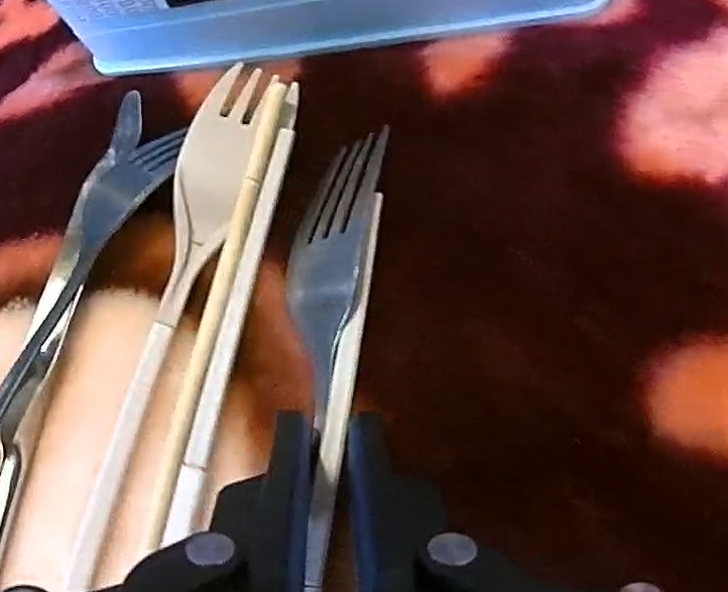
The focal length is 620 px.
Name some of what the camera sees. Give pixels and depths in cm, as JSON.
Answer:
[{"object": "metal fork", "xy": [337, 239], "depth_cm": 14.1}, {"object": "cream plastic knife", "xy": [247, 280], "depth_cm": 14.4}, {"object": "cream plastic fork", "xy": [211, 170], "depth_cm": 15.2}, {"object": "steel fork", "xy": [80, 261], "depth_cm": 15.8}]

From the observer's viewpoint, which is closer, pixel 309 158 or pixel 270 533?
pixel 270 533

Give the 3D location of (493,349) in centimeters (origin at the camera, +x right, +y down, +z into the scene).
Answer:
(2.8, 1.1, 12.9)

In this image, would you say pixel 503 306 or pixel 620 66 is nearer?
pixel 503 306

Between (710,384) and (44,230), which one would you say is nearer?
(710,384)

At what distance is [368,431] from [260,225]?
0.201ft

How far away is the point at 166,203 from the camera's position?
163 mm

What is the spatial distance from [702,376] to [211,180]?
0.125 metres

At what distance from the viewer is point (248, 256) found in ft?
0.478

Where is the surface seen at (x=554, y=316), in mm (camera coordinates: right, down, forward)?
(41, 4, 129)

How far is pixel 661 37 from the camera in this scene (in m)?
0.154

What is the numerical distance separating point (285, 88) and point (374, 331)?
7.2 centimetres

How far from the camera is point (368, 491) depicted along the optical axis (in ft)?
0.312

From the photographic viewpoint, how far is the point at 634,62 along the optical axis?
0.153 metres

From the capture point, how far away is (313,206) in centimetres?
15.0

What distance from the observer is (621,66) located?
0.153 m

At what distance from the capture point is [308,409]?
13.3 centimetres

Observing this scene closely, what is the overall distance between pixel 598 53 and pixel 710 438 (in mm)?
107
